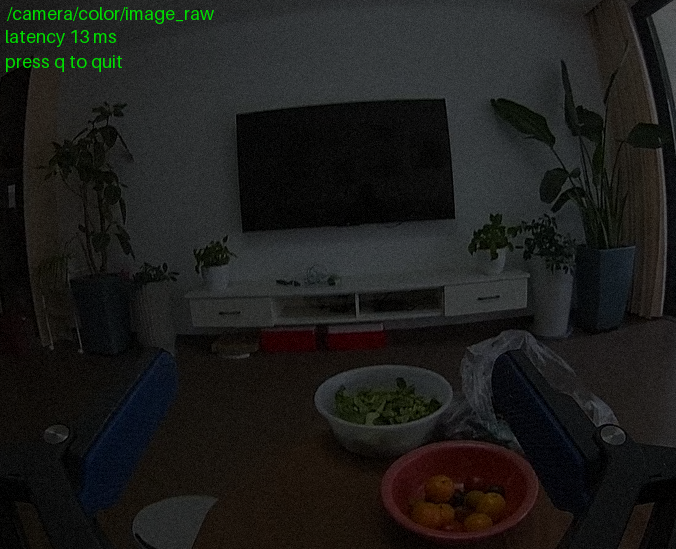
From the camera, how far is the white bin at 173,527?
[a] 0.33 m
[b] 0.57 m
b
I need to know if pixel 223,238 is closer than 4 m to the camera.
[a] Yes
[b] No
a
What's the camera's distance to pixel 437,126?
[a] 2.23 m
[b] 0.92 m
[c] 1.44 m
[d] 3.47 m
a
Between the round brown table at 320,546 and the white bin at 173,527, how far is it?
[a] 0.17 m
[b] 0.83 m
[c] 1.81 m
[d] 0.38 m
d
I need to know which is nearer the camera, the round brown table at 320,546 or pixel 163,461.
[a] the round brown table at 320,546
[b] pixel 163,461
a
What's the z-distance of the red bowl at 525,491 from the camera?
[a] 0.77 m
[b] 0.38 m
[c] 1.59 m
b
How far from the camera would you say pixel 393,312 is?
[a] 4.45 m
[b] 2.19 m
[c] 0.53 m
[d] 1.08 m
b
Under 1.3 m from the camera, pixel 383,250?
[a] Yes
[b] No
b
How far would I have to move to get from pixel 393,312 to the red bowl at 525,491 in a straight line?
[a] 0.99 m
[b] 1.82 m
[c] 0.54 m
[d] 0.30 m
b
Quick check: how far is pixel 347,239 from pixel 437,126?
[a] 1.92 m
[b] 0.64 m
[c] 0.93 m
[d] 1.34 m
c
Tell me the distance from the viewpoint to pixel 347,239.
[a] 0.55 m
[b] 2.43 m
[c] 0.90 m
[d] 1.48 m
b
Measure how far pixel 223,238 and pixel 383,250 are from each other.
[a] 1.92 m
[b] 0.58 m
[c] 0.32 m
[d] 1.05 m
d
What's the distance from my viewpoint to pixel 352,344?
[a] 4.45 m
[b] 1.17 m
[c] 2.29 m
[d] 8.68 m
c
